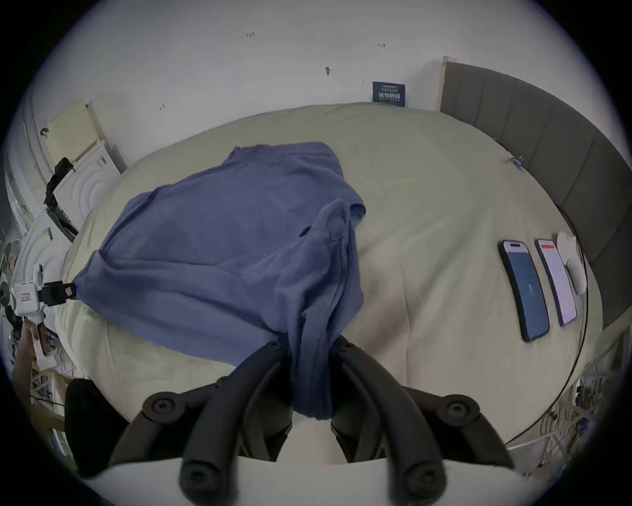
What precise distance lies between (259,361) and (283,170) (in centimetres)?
29.2

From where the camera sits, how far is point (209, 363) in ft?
0.492

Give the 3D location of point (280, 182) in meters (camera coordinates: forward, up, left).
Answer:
(0.275, 0.110, 0.055)

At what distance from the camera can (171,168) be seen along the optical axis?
464 mm

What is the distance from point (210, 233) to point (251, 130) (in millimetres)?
510

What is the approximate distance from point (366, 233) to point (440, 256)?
0.095 metres

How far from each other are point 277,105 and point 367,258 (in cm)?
97.6

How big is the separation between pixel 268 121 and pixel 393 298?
2.469ft

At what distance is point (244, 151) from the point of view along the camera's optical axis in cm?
35.8

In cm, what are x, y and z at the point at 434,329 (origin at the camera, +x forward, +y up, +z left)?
(14.6, -7.2, -11.3)

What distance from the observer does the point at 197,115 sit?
728 millimetres

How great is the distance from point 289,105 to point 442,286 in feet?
3.350

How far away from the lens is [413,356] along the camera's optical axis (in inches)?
5.39

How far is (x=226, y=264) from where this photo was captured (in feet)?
0.659

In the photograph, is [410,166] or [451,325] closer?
[451,325]

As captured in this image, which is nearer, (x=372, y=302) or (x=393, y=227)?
(x=372, y=302)

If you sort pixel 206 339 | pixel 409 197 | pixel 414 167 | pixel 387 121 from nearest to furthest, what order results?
1. pixel 206 339
2. pixel 409 197
3. pixel 414 167
4. pixel 387 121

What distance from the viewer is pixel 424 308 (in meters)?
0.159

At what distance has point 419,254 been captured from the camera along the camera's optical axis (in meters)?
0.193

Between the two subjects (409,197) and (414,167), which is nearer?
(409,197)

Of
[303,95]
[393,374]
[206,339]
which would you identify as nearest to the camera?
[393,374]

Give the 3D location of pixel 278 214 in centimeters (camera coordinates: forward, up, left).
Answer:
(23.8, 5.0, 4.9)

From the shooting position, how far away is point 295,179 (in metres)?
0.274
